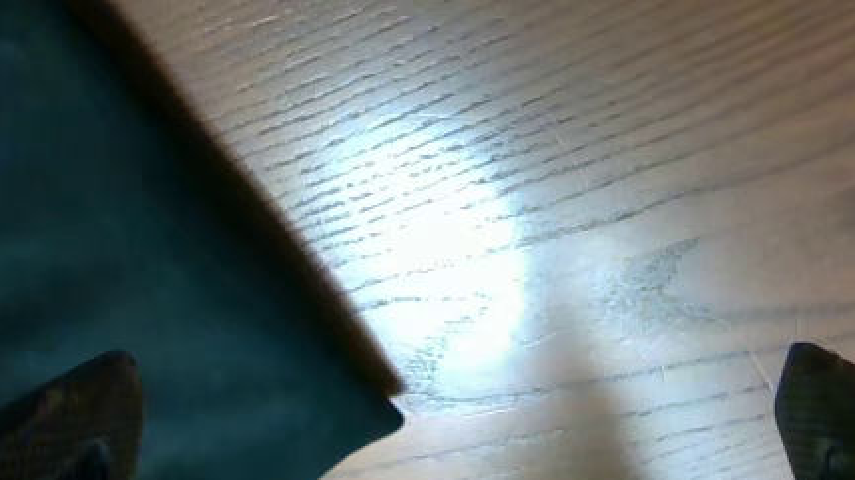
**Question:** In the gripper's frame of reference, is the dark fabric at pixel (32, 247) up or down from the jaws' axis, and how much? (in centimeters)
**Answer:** Shift 4.4 centimeters down.

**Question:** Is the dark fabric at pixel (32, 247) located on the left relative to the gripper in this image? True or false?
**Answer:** True

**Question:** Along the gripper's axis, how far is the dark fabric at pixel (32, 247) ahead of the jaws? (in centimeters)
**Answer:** That'd be 11.1 centimeters.

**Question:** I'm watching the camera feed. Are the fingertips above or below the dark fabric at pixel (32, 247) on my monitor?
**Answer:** In the image, the fingertips are below the dark fabric at pixel (32, 247).

